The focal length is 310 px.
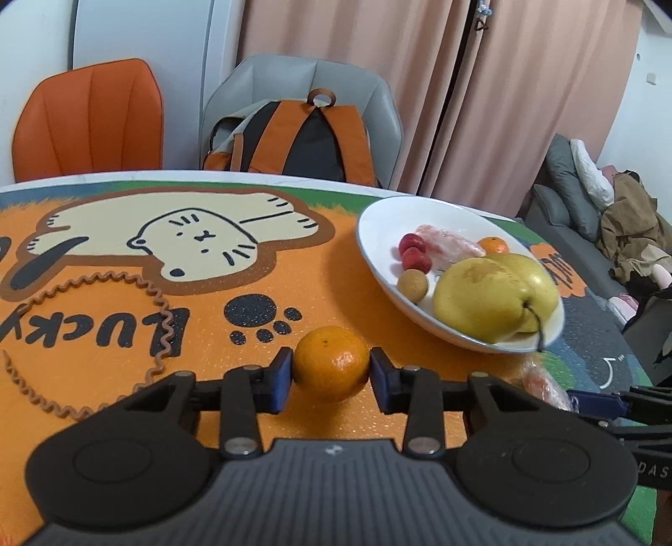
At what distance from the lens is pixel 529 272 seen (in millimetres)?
215

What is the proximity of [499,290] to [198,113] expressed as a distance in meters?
0.969

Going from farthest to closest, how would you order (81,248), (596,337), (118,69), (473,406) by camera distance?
(118,69)
(596,337)
(81,248)
(473,406)

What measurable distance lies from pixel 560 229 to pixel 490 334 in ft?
6.257

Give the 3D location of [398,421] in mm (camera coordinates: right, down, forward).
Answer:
(40, 86, 173)

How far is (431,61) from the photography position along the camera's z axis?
44.56 inches

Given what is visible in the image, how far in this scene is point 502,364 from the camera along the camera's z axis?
0.221 meters

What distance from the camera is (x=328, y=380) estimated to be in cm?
13.0

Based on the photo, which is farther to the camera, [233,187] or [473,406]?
[233,187]

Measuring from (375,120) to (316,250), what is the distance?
0.527 meters

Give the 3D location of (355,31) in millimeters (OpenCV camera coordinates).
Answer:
(99, -1075, 1037)

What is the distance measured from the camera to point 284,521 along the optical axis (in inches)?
1.57

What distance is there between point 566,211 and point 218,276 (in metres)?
2.110

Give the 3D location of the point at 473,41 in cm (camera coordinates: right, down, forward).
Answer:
(68.0, -115.4, 106.6)

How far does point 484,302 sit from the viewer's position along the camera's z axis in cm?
17.5

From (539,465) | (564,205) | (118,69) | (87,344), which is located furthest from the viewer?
(564,205)

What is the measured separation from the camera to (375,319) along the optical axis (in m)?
0.235

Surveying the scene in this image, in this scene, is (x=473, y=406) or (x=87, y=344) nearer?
(x=473, y=406)

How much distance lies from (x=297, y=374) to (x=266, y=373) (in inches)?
1.12

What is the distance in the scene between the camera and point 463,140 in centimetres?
142.6

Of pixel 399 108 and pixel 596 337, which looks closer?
pixel 596 337

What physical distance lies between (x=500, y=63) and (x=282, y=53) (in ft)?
3.548

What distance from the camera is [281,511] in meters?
0.042
